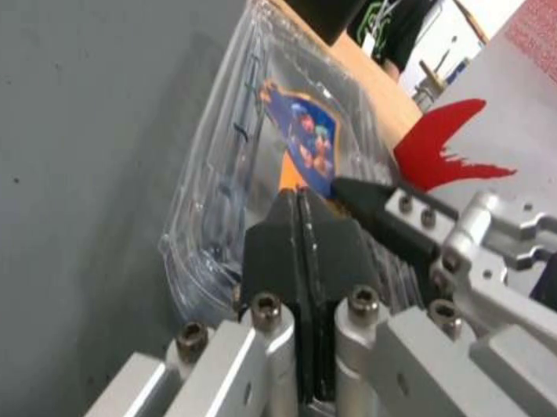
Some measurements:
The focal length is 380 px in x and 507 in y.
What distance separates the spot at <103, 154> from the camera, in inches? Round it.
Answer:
That's 5 inches.
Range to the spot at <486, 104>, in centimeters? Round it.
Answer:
I'd say 35 centimeters.
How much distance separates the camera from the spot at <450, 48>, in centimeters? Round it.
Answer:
Its depth is about 288 centimeters.
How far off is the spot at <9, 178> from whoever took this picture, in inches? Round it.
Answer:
Its depth is about 4 inches.
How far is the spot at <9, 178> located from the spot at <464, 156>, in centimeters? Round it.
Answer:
I'd say 35 centimeters.
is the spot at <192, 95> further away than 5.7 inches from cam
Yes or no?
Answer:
yes
